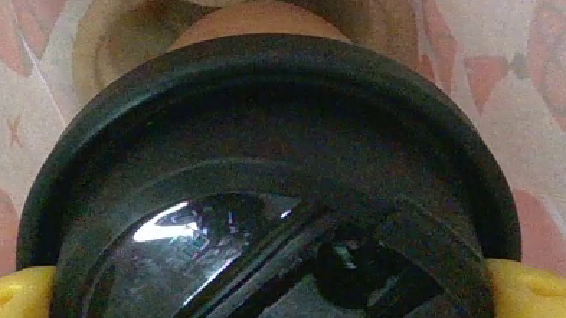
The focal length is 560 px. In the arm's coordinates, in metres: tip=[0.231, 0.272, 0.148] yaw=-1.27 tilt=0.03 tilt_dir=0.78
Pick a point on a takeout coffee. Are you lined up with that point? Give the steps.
Takeout coffee: pixel (268, 200)
Spot straight below the gripper: (268, 296)
Offset right in the picture ≈ 0.000 m
Offset up in the picture ≈ 0.026 m
Picture right, in the arm's axes = (cos(yaw), sin(yaw)) = (cos(-1.27), sin(-1.27)) = (0.296, -0.955)
Picture up, in the arm's axes = (-sin(yaw), cos(yaw)) = (0.955, 0.296)
Move = offset right · picture right + offset up · picture up = 0.000 · (0.296, -0.955) + 0.026 · (0.955, 0.296) = (0.025, 0.008) m
Target = tip + move = (0.231, 0.272) + (0.025, 0.008) = (0.256, 0.280) m
Length of the move = √(0.025² + 0.008²) = 0.026 m
Lined up (within 0.02 m)? 0.026 ≥ 0.02, so no
